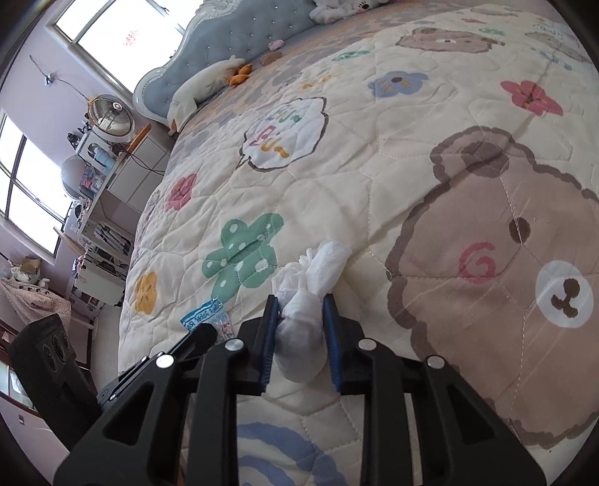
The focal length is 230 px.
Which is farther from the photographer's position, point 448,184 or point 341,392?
point 448,184

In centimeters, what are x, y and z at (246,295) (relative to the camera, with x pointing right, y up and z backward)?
(-4.2, -4.1, -17.2)

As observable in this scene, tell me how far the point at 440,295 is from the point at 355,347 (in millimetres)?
60

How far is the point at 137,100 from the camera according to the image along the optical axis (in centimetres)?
120.4

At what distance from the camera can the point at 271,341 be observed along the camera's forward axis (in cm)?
9.0

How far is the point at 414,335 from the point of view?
100mm

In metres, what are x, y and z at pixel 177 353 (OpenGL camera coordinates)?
(-0.087, -0.078, -0.132)

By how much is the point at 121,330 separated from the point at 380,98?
0.48 m

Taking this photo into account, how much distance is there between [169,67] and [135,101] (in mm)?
392

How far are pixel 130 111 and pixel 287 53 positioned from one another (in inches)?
53.35

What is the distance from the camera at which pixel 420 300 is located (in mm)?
107

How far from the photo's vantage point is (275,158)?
25.4 cm

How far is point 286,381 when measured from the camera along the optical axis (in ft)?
0.40

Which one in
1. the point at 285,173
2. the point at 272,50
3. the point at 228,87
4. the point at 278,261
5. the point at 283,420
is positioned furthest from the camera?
the point at 272,50

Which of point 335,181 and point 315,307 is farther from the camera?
point 335,181

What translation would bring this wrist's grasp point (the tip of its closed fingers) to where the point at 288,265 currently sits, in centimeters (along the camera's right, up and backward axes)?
(-0.9, 2.2, -1.3)

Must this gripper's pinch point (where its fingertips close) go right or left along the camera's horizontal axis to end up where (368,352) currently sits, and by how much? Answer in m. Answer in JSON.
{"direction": "right", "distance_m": 0.023}

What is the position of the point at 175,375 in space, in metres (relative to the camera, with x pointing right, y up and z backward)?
(-0.043, -0.046, -0.061)

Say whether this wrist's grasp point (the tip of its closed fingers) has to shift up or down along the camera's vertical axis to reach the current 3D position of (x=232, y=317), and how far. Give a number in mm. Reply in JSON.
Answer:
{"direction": "down", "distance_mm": 22}

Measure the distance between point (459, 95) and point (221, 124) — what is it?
595 millimetres

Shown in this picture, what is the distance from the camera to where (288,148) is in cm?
25.0

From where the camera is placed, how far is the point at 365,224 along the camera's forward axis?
0.15m

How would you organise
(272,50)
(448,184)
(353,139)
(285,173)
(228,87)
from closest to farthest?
(448,184)
(353,139)
(285,173)
(228,87)
(272,50)

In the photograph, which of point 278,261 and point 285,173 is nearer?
point 278,261

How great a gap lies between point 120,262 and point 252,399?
248.7 cm

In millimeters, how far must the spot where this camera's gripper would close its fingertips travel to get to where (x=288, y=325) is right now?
27

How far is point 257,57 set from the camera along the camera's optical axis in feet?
4.19
